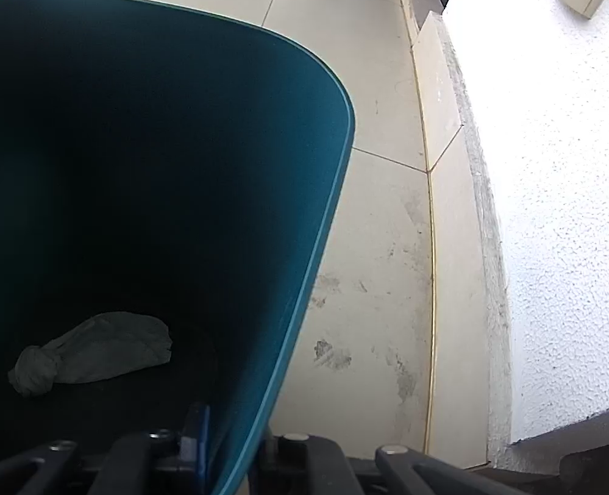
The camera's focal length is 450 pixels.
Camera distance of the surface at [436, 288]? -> ~50.8 centimeters
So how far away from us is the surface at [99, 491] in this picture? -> ~6.2 centimeters
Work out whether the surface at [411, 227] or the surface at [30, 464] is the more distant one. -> the surface at [411, 227]
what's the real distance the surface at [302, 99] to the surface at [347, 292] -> ~32.3 centimeters
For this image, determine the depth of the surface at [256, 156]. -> ~20.2 centimeters
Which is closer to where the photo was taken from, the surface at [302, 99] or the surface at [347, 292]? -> the surface at [302, 99]
